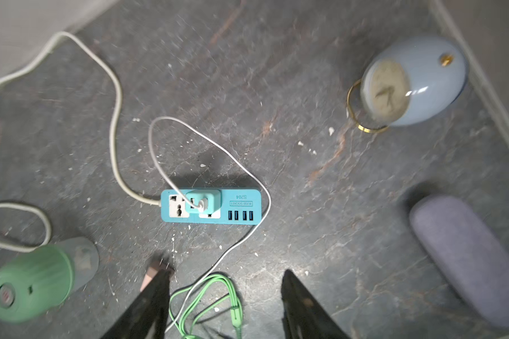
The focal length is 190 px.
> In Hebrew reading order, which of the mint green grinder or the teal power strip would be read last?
the mint green grinder
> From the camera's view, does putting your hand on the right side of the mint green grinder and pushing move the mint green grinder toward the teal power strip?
no
